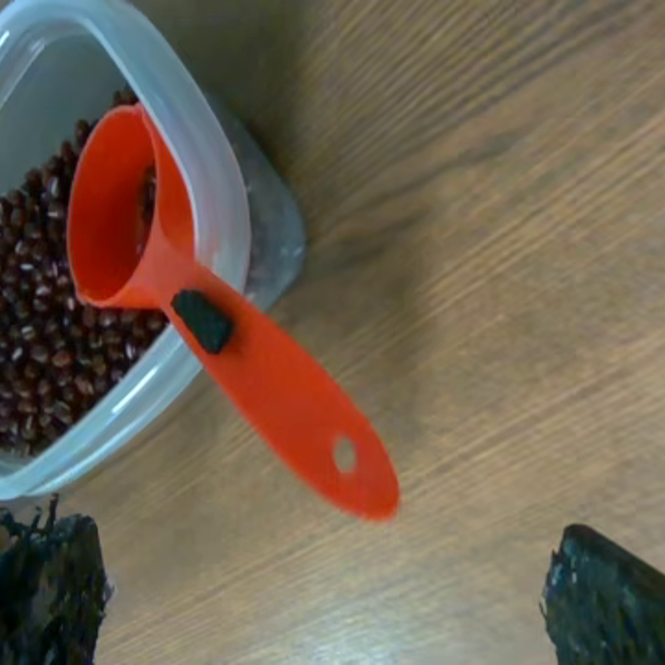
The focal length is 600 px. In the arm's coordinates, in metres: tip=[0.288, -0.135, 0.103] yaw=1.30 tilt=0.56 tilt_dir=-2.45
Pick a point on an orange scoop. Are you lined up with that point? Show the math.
Orange scoop: at (309, 425)
Where the gripper would land: (381, 507)
Error right in the picture ≈ -0.017 m
Error up in the picture ≈ 0.012 m
Picture right, in the arm's axes = (cos(yaw), sin(yaw)) = (cos(1.30), sin(1.30)) = (0.267, 0.964)
Picture up, in the arm's axes = (-sin(yaw), cos(yaw)) = (-0.964, 0.267)
Move = error right * picture right + error up * picture up = -0.017 * (0.267, 0.964) + 0.012 * (-0.964, 0.267) = (-0.016, -0.013) m
Goal = tip + move = (0.288, -0.135) + (-0.016, -0.013) = (0.272, -0.148) m
Distance to move = sqrt((-0.016)^2 + (-0.013)^2) = 0.021 m
Lined up (within 0.02 m)? 0.021 >= 0.02, so no
